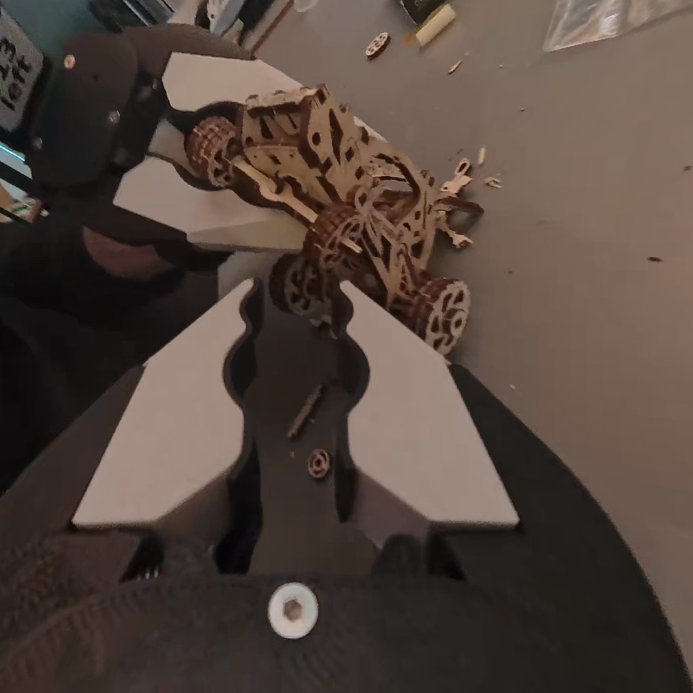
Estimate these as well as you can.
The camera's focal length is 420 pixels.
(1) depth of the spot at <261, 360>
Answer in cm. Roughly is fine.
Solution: Maybe 27 centimeters.
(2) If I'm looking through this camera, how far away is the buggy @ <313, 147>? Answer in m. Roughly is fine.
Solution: Roughly 0.12 meters.
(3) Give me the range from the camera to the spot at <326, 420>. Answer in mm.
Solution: About 210 millimeters.
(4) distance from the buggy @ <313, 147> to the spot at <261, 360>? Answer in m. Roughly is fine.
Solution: 0.17 meters
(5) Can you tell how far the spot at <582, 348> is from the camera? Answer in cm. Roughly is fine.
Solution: Close to 15 centimeters.
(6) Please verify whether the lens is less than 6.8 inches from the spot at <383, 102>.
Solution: No.
